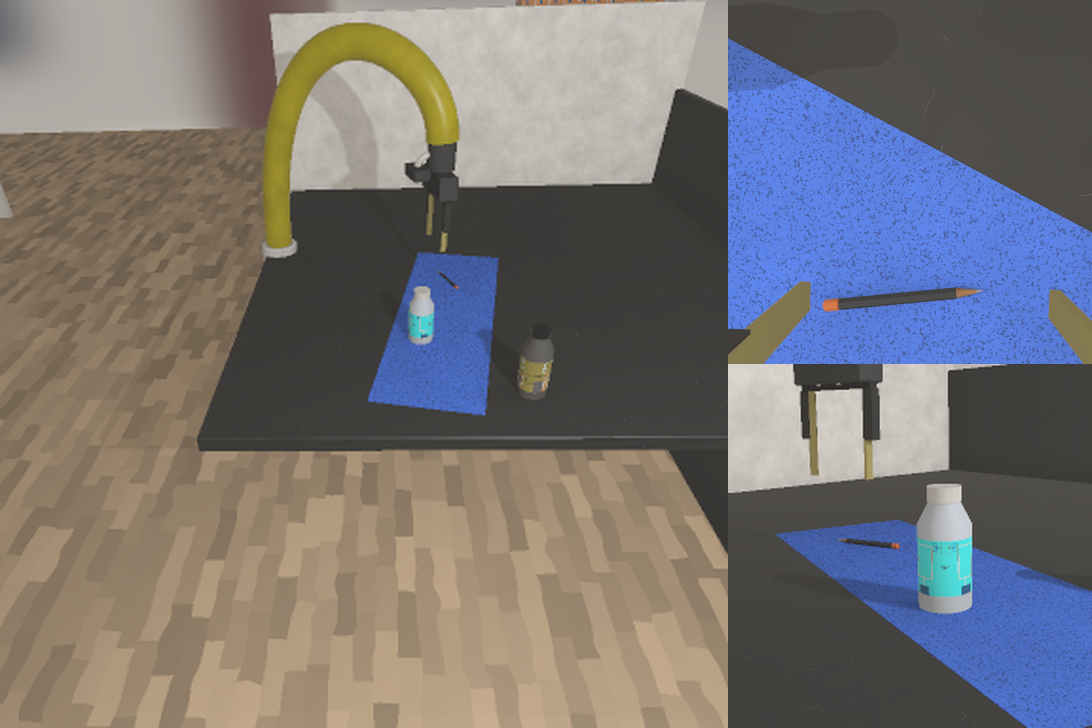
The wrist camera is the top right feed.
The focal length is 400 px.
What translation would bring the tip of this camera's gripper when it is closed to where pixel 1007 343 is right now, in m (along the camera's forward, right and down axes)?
(0.090, 0.052, 0.054)

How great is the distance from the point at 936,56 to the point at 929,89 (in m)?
0.021

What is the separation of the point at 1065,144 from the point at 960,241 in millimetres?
87

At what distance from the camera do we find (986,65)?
0.782ft

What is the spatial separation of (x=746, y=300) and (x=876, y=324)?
82 mm

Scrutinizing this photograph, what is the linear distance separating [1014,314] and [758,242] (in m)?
0.164

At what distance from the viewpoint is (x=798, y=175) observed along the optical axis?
0.245 metres

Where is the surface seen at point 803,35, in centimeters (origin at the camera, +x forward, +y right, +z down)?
(24.4, -6.4, -8.9)

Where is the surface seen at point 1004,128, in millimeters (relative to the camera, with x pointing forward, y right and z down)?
(239, 57, -33)

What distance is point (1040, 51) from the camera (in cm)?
23.7

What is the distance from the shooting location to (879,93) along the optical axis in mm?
242

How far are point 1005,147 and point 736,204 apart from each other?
0.168 metres

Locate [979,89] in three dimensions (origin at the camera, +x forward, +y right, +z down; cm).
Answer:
(23.9, 4.3, -5.6)

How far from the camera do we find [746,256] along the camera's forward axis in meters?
0.248

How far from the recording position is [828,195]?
24.5cm

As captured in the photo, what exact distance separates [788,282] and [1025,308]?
0.146 m

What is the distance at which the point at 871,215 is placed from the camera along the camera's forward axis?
24.3 cm

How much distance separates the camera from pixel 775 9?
0.803ft

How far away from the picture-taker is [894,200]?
242 millimetres
